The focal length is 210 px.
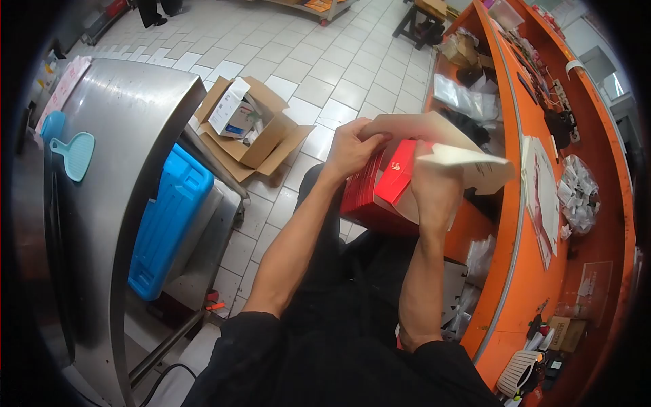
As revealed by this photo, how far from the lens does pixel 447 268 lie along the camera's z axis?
893 mm

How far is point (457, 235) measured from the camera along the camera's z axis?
0.908 meters

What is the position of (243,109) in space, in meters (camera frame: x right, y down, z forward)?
(-0.371, -0.378, 0.772)

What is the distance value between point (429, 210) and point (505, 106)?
0.625 m

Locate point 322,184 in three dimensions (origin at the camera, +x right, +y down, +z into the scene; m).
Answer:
(-0.013, -0.024, 0.337)

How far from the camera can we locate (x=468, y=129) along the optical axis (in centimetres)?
112.2

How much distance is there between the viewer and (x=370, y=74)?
127.6 centimetres

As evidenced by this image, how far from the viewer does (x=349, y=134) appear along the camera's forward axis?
0.336 m

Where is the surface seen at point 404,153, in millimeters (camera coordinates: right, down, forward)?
(124, -76, 331)

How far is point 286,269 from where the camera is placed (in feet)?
1.022

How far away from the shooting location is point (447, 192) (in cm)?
24.8

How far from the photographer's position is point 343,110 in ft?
3.937

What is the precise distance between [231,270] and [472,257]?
125.1 centimetres

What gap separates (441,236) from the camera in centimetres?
25.9

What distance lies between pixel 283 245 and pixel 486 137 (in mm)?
1554

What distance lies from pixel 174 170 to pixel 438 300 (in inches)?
30.09
